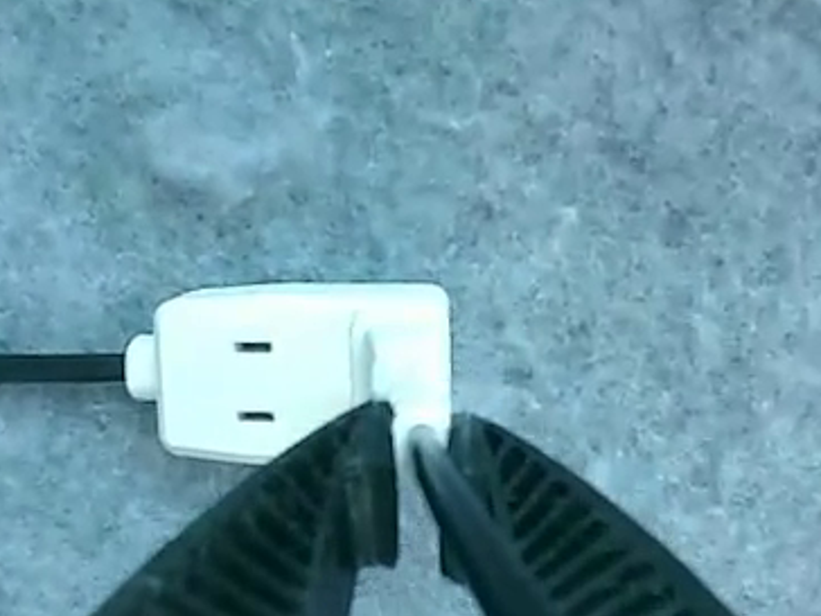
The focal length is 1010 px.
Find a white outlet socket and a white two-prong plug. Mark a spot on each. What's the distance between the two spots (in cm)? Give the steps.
White outlet socket: pixel (258, 368), depth ≈ 17.1 cm
White two-prong plug: pixel (404, 337), depth ≈ 16.8 cm
Offset in the image plane ≈ 2.5 cm
Depth offset = 17.1 - 16.8 = 0.3 cm
Distance = √(offset in the image plane² + depth offset²) = √(2.5² + 0.3²) = 2.5 cm
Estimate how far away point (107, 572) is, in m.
0.195
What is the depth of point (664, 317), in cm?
18.6
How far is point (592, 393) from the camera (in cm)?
18.7
